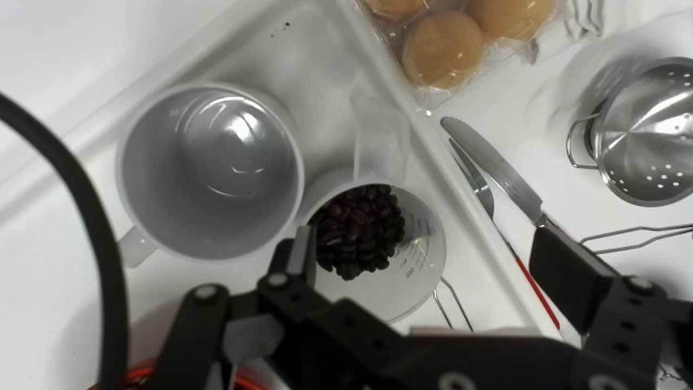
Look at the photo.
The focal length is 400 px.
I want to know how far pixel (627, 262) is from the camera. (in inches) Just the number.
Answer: 13.2
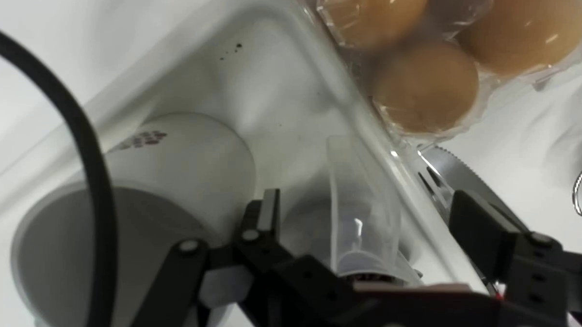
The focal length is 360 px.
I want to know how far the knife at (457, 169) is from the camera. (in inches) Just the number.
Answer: 8.6
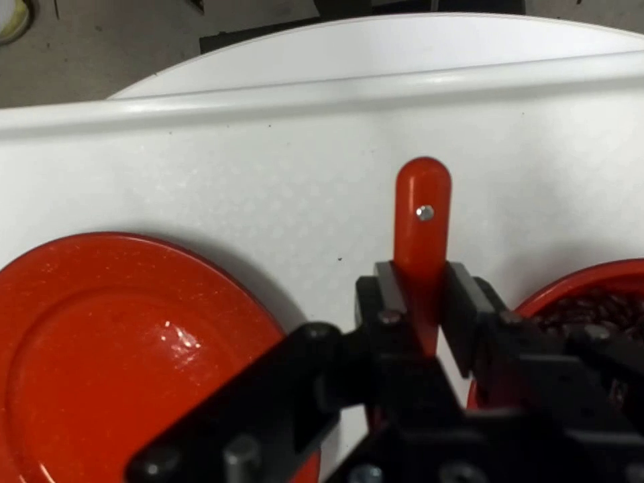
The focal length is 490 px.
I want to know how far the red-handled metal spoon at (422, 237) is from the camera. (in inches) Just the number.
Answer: 5.9
